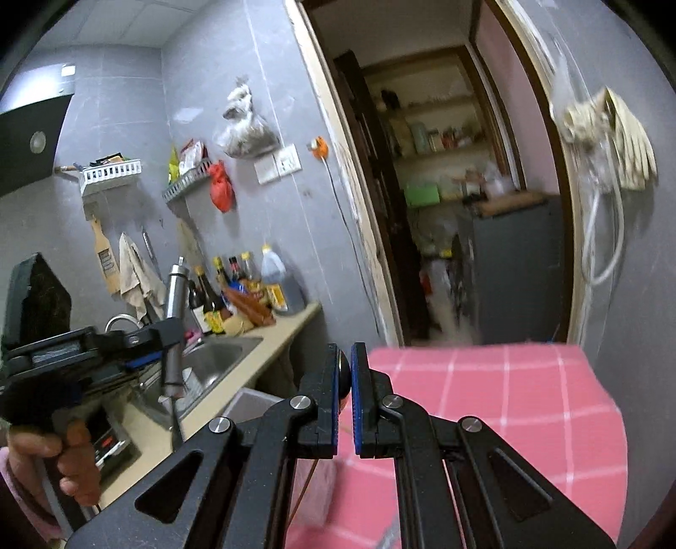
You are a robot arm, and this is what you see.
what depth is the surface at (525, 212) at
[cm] The scene depth at the surface at (525, 212) is 86 cm.
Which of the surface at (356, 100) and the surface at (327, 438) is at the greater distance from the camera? Comparing the surface at (356, 100) with the surface at (327, 438), the object at greater depth is the surface at (356, 100).
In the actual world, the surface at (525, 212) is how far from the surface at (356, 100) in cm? The surface at (525, 212) and the surface at (356, 100) are 118 cm apart.
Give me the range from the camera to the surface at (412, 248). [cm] Relative to the camera, the surface at (412, 248) sits at a depth of 159 cm.
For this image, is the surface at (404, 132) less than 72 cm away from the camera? no
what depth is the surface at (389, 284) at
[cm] In camera coordinates, the surface at (389, 284) has a depth of 85 cm.
